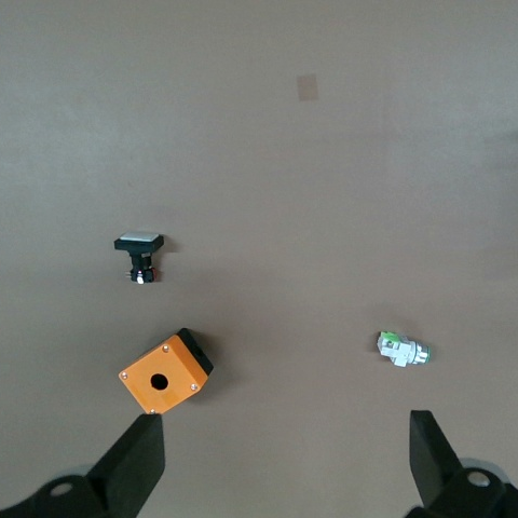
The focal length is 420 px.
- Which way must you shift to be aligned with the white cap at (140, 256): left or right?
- left
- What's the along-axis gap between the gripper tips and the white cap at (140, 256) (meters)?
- about 0.366 m
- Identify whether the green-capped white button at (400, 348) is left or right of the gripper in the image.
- right
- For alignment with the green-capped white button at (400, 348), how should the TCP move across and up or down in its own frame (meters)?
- right 0.118 m; down 0.077 m
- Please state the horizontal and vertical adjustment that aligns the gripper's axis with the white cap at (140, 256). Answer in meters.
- left 0.210 m; up 0.040 m
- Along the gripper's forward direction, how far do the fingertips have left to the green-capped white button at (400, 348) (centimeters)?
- about 36.1 cm
